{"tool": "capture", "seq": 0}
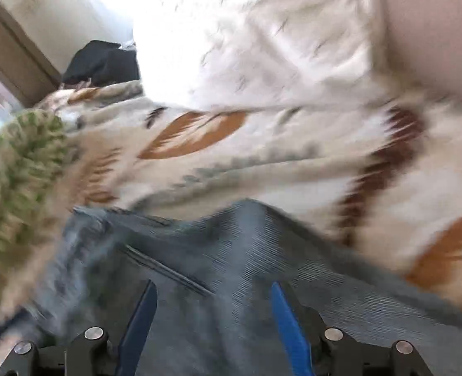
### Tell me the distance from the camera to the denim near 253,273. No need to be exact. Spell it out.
Sixteen centimetres.

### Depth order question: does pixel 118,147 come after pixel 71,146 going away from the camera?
No.

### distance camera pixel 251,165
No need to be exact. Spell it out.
Twenty-seven centimetres.

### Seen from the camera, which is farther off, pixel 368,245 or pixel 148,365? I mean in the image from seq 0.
Pixel 368,245.

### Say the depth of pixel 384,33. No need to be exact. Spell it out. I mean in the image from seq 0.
Twenty-four centimetres.

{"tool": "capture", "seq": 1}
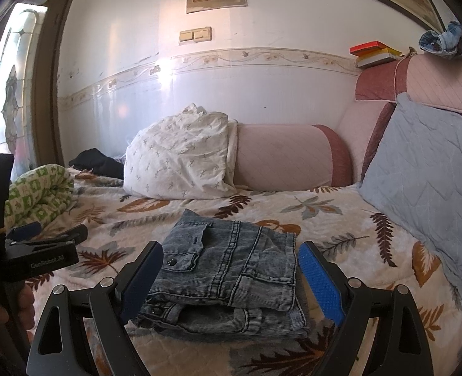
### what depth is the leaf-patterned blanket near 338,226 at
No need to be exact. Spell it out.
Thirty-seven centimetres.

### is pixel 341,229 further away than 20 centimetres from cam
Yes.

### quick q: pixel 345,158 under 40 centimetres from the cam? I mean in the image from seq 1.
No.

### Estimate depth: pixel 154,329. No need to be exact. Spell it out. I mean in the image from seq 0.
Sixteen centimetres.

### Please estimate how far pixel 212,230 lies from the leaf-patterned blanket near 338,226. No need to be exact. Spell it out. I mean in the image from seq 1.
Twenty-eight centimetres.

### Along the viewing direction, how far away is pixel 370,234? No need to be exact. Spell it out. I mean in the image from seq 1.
Thirty-three centimetres.

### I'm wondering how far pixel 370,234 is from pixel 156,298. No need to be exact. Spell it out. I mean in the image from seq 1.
Forty-two centimetres.

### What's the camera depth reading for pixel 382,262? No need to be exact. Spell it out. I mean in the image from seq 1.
Twenty-five centimetres.

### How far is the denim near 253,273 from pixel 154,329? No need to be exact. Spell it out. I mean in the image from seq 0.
Nine centimetres.

